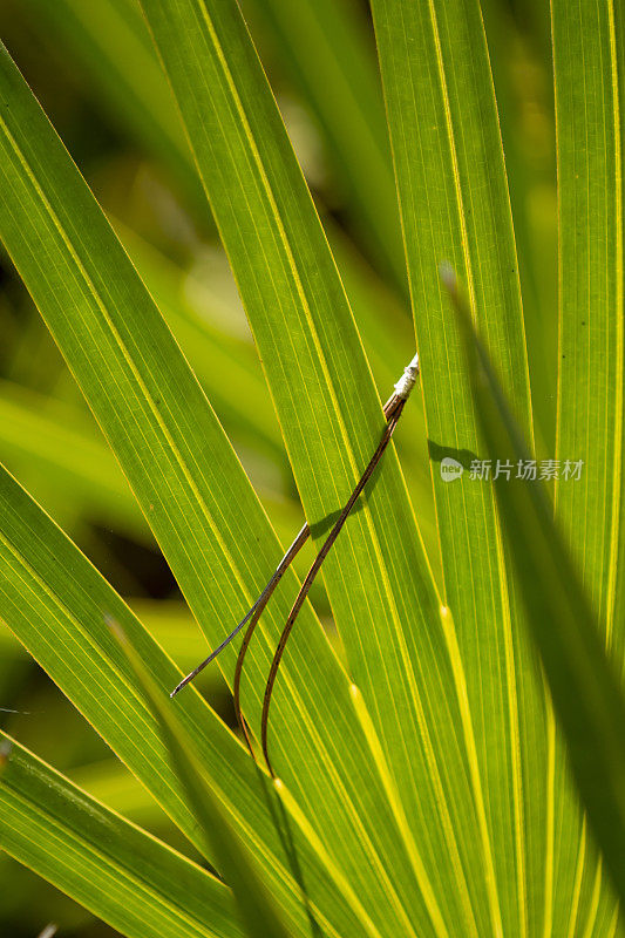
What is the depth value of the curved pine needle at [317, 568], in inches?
10.3
